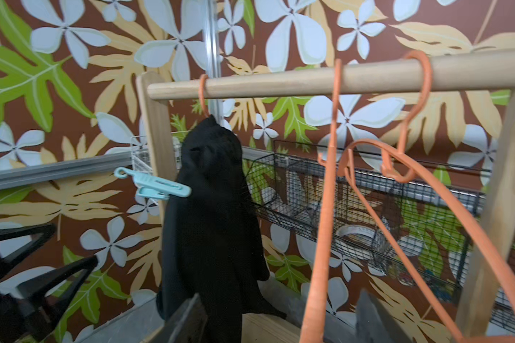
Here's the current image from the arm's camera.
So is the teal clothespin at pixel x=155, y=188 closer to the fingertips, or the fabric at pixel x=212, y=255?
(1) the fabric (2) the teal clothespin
(2)
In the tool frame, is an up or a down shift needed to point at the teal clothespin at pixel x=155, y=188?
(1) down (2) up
(1)
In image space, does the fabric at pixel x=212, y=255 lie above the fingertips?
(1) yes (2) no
(1)
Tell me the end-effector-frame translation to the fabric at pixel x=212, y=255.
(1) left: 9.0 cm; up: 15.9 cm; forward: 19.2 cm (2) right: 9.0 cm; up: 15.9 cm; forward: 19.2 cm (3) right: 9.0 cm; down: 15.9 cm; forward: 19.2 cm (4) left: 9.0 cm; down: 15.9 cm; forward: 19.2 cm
(4)
